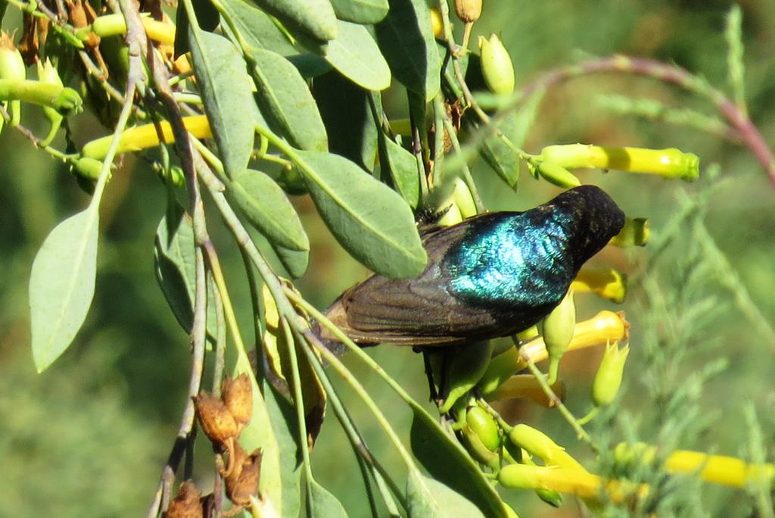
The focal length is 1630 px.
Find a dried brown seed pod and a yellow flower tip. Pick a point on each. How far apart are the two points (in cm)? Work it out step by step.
Dried brown seed pod: pixel (245, 479), depth: about 28.2 cm
Yellow flower tip: pixel (625, 159), depth: about 37.2 cm
Difference in the image plane: about 9.9 cm
Depth difference = 37.2 - 28.2 = 9.0 cm
Straight-line distance = sqrt(difference in the image plane^2 + depth difference^2) = sqrt(9.9^2 + 9.0^2) = 13.4 cm
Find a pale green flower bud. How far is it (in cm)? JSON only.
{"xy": [558, 332], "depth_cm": 36.3}
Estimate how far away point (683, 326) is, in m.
0.288
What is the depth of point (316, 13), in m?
0.285
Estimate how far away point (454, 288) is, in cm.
43.5
